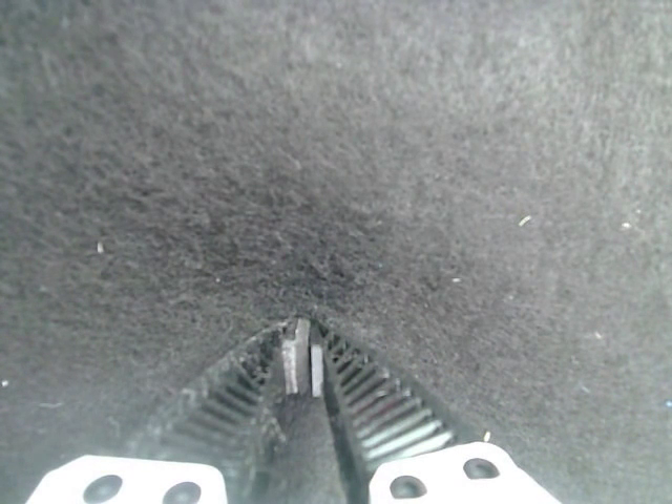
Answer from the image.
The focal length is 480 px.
Q1. Give me the depth of the spot at pixel (192, 271). Reply in plain English.
A1. I'd say 0.102 metres.

Q2. In this photo, does the spot at pixel (343, 64) lie less than 0.13 metres from the point the shot was taken from? True or false?
A2. true

Q3. What's the depth of the spot at pixel (131, 329) in this frame? Reply in plain English.
A3. It's about 0.106 metres away.

